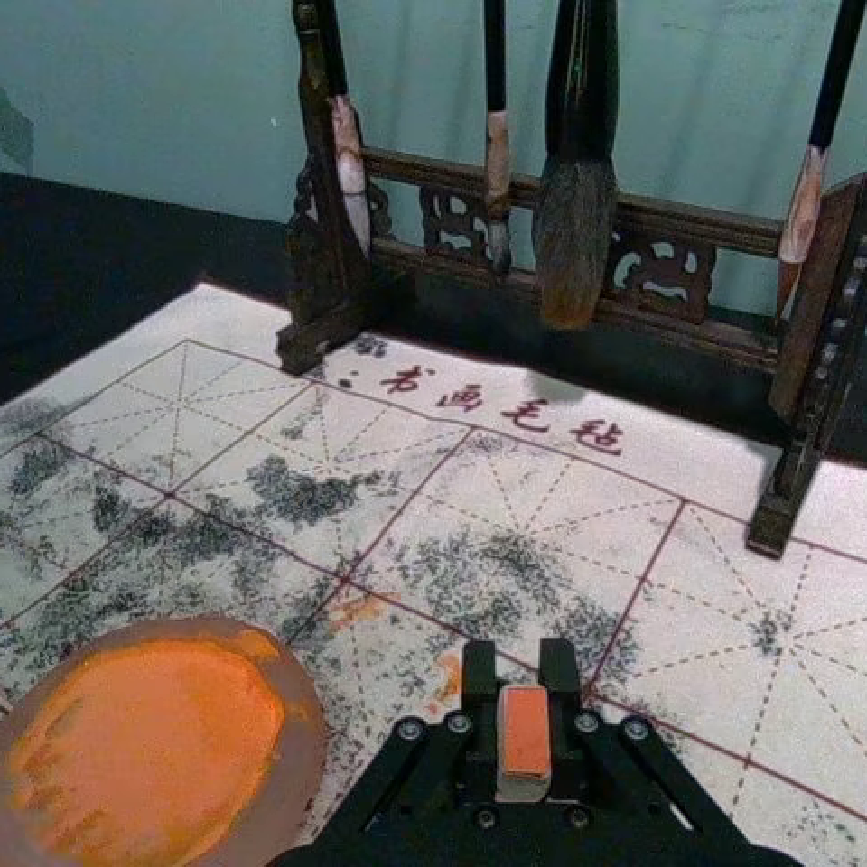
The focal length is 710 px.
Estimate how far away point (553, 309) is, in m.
0.288
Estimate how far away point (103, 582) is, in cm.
27.6
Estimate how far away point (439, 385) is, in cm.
36.5
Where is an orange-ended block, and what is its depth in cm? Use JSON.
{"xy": [526, 703], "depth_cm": 14.0}
